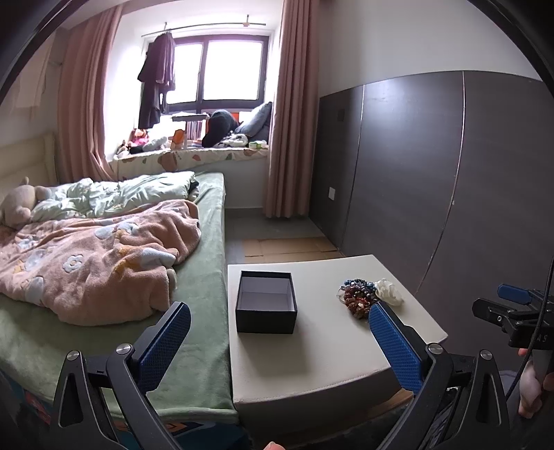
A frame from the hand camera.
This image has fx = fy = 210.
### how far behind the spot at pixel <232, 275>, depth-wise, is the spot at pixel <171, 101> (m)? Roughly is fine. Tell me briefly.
Something like 1.6m.

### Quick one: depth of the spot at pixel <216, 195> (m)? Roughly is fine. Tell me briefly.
Roughly 1.1m.

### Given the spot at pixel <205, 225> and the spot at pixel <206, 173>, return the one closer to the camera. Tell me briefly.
I'd say the spot at pixel <205, 225>.

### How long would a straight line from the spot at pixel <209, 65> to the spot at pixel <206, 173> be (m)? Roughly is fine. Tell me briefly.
Around 1.8m, point to point.

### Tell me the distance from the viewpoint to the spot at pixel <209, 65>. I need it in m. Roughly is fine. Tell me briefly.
1.9m from the camera.

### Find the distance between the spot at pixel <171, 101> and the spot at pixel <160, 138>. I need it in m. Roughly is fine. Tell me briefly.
Just about 0.7m.

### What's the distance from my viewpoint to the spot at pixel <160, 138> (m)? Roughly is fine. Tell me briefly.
About 1.9m from the camera.

